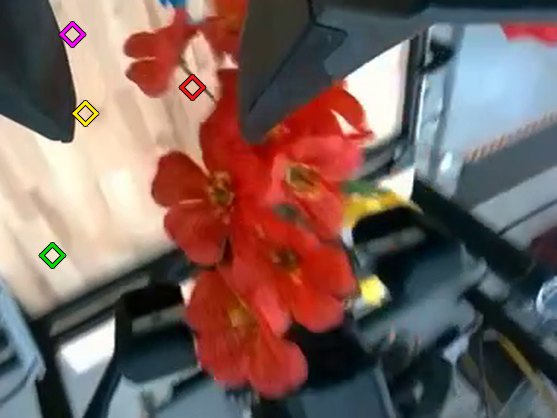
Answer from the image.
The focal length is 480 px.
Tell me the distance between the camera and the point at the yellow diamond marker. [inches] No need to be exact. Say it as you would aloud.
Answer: Twenty-two inches.
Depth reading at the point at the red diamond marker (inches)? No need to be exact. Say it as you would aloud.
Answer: Twenty-five inches.
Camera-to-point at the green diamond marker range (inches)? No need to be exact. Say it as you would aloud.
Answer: Twenty-six inches.
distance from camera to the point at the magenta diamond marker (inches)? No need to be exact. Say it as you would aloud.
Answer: Twenty inches.
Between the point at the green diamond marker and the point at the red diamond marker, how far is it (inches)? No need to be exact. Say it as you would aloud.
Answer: Thirteen inches.
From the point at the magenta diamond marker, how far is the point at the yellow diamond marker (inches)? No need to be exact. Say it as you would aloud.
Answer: Four inches.
